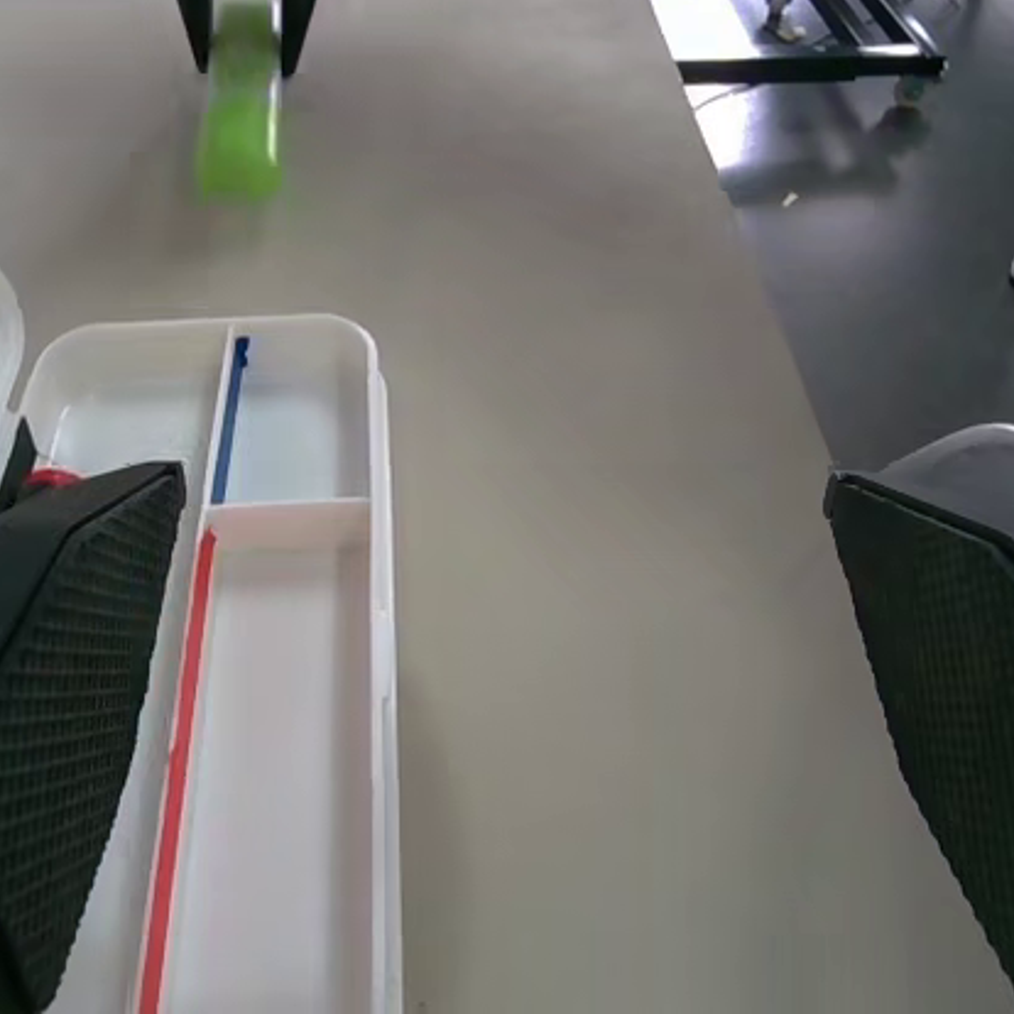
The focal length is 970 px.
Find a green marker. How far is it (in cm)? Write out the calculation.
Pixel: (238, 138)
Endpoints: (209, 100), (277, 100)
Size in the image = 277 − 209 = 68 px
Physical size ≈ 2.1 cm
Depth = focal length × physical size ÷ size in the image = 970 × 2.1 ÷ 68 = 30.0 cm
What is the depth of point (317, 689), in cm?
18.7
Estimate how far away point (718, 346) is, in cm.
25.5
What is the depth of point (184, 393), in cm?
24.2
